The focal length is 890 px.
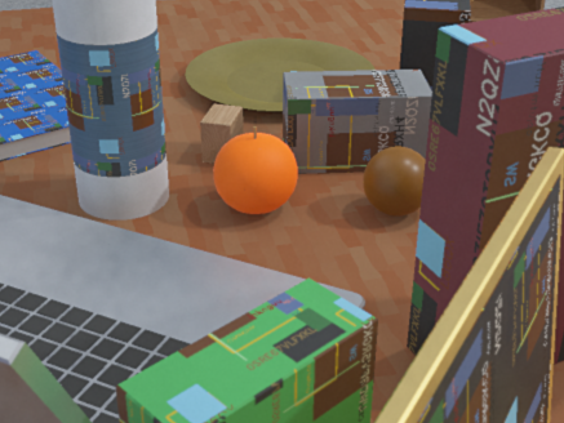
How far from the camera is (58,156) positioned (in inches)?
32.30

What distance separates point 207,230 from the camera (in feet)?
2.340

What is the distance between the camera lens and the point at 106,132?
2.246 feet

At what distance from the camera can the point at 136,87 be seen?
0.674m

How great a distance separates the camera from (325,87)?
77.7 centimetres

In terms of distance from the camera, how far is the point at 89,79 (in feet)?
2.176

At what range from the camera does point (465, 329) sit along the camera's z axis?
0.980 feet

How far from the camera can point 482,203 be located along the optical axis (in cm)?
47.5

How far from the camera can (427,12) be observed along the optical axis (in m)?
0.836
